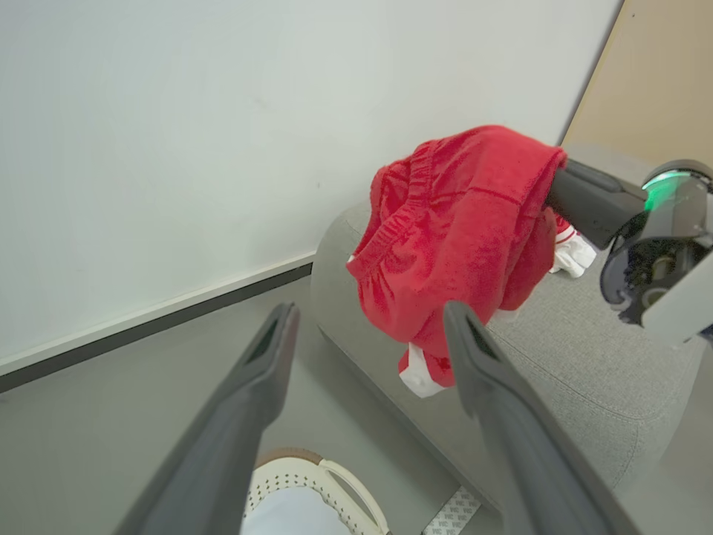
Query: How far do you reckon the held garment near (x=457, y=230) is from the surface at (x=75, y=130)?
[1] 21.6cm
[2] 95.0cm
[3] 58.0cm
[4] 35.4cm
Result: 3
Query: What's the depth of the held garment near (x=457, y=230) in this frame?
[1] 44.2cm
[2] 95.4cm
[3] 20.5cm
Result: 3
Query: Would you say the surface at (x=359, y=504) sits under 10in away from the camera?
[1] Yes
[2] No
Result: 2
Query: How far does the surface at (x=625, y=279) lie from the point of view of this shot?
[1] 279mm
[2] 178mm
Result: 2
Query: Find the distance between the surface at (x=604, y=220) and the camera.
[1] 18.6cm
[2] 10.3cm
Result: 1
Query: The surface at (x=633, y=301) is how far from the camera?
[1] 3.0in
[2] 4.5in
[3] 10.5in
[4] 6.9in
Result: 4
